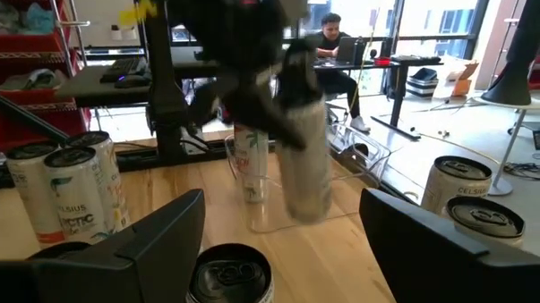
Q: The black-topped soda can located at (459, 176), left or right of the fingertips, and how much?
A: 0.198 m right.
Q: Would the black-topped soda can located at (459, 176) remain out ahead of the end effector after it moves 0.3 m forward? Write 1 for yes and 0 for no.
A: 0
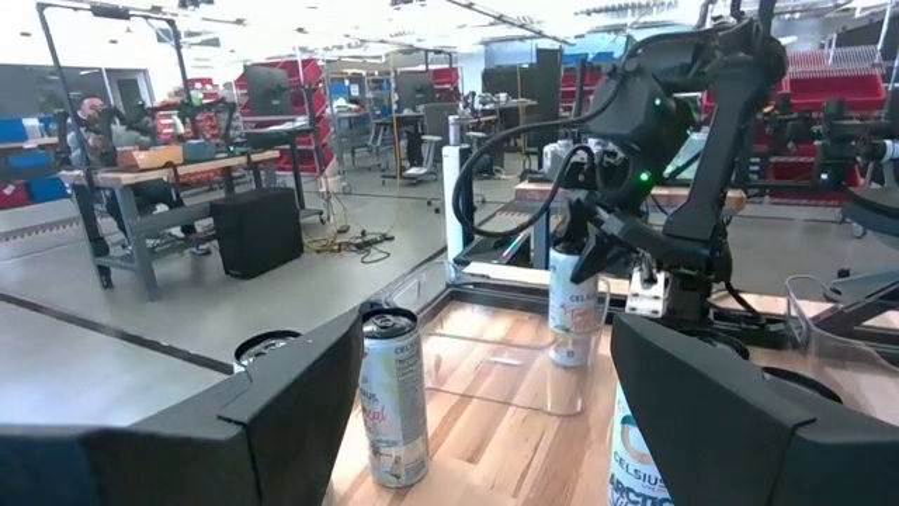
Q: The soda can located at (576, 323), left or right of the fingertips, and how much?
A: 0.126 m right.
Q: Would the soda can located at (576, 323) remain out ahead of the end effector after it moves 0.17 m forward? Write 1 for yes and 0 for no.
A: 1
